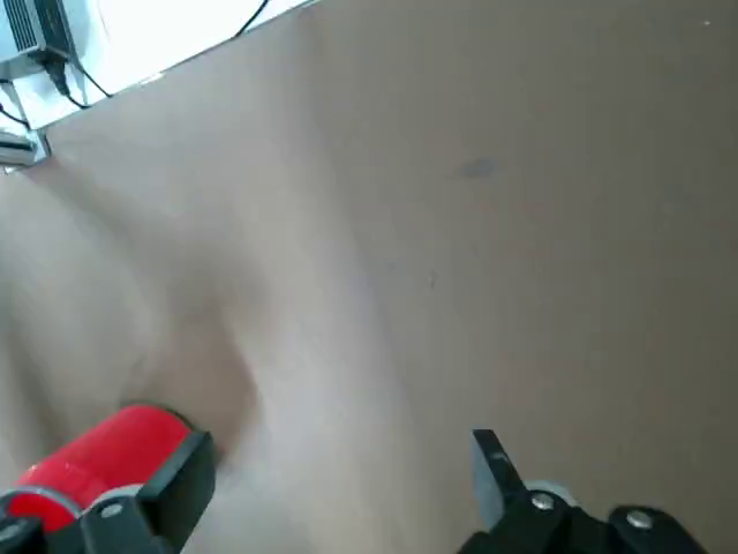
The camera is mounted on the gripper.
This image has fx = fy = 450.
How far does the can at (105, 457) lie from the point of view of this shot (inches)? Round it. 22
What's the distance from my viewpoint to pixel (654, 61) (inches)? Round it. 19
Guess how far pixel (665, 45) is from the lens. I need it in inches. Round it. 19
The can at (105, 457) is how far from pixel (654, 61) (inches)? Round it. 31
